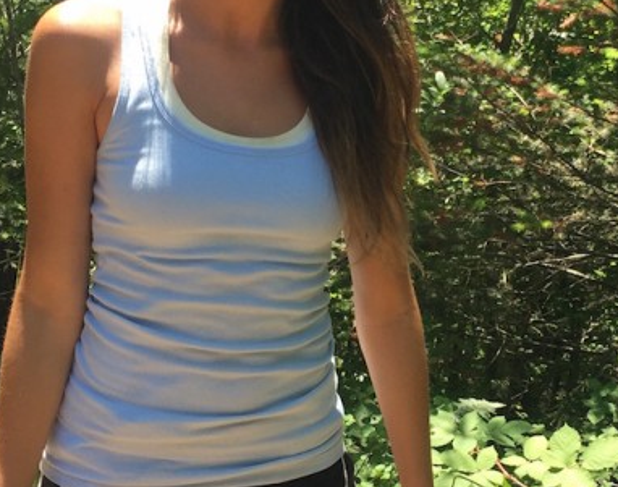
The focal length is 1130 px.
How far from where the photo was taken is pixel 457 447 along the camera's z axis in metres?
2.78

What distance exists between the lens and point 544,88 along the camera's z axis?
460cm

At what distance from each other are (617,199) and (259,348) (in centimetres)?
338

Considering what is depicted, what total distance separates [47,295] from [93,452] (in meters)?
0.22

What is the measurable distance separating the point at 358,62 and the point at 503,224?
3233 mm

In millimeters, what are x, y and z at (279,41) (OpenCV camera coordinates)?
(-45, -309, 1733)

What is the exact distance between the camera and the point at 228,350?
61.2 inches

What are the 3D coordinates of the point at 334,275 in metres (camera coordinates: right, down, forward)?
(0.12, 0.15, 5.20)

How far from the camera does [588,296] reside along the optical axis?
17.2 ft

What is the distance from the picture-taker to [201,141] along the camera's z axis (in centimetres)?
152

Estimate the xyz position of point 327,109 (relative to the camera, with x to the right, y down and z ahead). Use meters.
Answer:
(0.03, -0.20, 1.66)

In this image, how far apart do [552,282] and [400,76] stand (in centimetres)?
349

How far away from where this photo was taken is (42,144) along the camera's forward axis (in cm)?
149

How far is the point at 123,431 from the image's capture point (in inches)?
60.2

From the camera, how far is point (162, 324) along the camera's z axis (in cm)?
154

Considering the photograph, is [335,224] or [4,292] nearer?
[335,224]

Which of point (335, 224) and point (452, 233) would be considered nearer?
point (335, 224)

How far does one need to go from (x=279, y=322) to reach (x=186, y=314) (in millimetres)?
132

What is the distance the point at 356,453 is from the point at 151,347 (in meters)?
1.78

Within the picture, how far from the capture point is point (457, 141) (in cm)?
477

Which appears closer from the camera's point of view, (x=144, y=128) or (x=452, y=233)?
(x=144, y=128)
